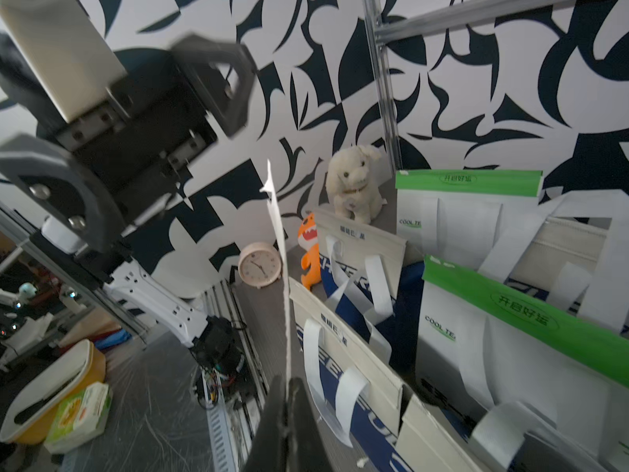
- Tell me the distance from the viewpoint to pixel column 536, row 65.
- I'd estimate 52.6 cm.
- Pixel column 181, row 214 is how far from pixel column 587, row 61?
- I'd say 88.8 cm.
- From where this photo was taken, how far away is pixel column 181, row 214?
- 72.5 cm or so.
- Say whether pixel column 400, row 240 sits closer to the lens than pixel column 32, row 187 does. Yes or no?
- no
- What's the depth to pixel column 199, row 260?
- 80.4 cm from the camera.
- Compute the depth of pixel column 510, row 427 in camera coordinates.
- It's 22.6 cm away.
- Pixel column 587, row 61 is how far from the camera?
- Around 46.9 cm.
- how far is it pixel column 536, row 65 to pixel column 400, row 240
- 44.8 cm or so.
